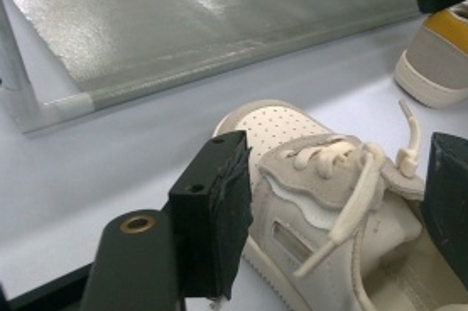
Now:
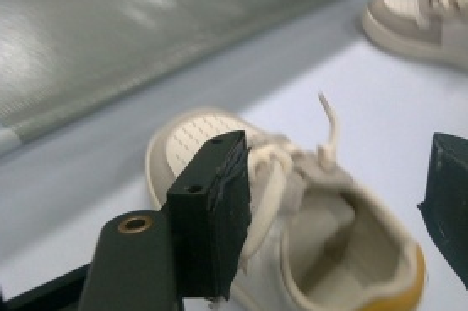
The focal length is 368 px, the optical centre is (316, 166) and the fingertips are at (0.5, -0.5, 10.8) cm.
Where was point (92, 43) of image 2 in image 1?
[169, 26]
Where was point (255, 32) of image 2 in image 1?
[323, 37]
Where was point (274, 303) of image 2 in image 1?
[335, 309]
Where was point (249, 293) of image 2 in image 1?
[303, 295]
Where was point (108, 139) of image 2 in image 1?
[176, 117]
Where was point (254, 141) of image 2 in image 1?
[326, 137]
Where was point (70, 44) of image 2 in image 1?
[149, 25]
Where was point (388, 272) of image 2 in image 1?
[464, 296]
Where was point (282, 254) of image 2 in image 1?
[355, 254]
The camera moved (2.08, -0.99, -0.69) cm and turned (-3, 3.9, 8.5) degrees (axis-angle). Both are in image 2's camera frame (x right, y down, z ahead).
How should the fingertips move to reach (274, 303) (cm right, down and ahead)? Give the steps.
Match in image 1: (335, 309)
Lens distortion: small
Corrected for the turn = (335, 309) rotated by (3, -3.9, -8.5) degrees = (329, 284)
Parallax in x = 329 - 274 = 55 px
Pixels from centre = 329 - 316 = 13 px
Depth = (focal length * move right - pixels from centre * move ahead) / parallax = (368 * 2.08 - 13 * (-0.69)) / 55 = (765.44 - (-8.97)) / 55 = 774.41 / 55 = 14.1 cm
Right of the camera = (x - centre x) * depth / focal length = (274 - 316) * 14.1 / 368 = -1.6 cm
Down from the camera = (y - centre y) * depth / focal length = (303 - 166) * 14.1 / 368 = 5.2 cm
Offset = (right, down, depth) - fingertips = (-1.6, 5.2, 14.1) - (0.5, -0.5, 10.8) = (-2.1, 5.7, 3.3) cm
Is that point where the fingertips would close? no
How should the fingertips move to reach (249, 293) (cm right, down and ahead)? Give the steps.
Match in image 1: (303, 295)
Lens distortion: small
Corrected for the turn = (303, 295) rotated by (3, -3.9, -8.5) degrees = (296, 276)
Parallax in x = 296 - 249 = 47 px
Pixels from centre = 296 - 316 = -20 px
Depth = (focal length * move right - pixels from centre * move ahead) / parallax = (368 * 2.08 - (-20) * (-0.69)) / 47 = (765.44 - 13.8) / 47 = 751.64 / 47 = 16.0 cm
Right of the camera = (x - centre x) * depth / focal length = (249 - 316) * 16.0 / 368 = -2.9 cm
Down from the camera = (y - centre y) * depth / focal length = (293 - 166) * 16.0 / 368 = 5.5 cm
Offset = (right, down, depth) - fingertips = (-2.9, 5.5, 16.0) - (0.5, -0.5, 10.8) = (-3.4, 6.0, 5.2) cm
Is that point where the fingertips would close? no
